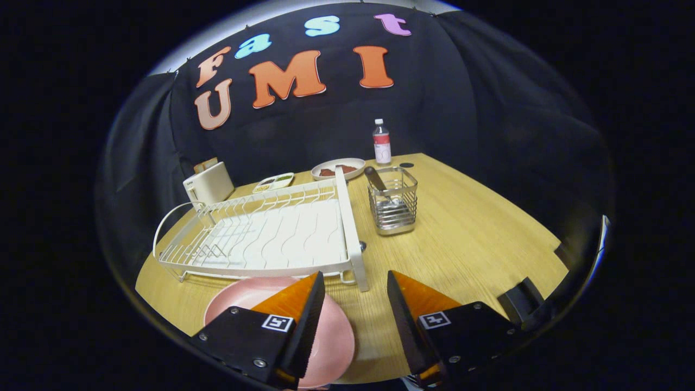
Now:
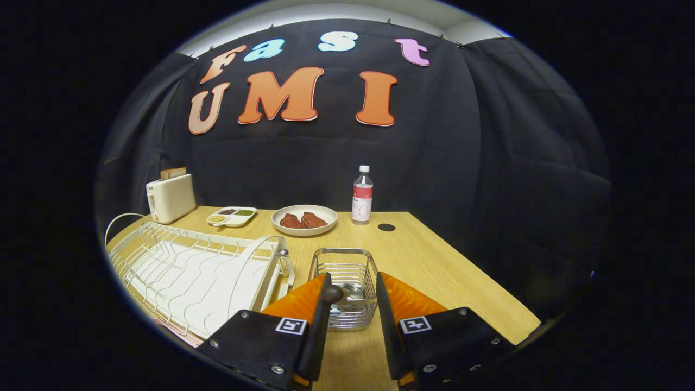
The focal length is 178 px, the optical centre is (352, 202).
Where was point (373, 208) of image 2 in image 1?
[392, 152]
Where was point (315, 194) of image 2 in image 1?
[341, 152]
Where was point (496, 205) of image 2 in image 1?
[497, 145]
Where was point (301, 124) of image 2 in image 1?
[313, 97]
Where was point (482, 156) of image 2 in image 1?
[477, 103]
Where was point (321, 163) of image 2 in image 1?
[340, 125]
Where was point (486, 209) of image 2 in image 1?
[490, 149]
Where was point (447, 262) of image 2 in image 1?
[459, 183]
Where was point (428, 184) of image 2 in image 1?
[434, 131]
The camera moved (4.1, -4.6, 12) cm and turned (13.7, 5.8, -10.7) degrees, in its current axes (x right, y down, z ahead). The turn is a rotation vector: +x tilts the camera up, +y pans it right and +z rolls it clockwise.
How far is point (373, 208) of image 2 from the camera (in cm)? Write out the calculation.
Match in image 1: (392, 152)
Lens distortion: too large to triangulate
Estimated depth ≈ 69.2 cm
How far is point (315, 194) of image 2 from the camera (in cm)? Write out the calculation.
Match in image 1: (341, 152)
Lens distortion: too large to triangulate
Estimated depth ≈ 65.4 cm
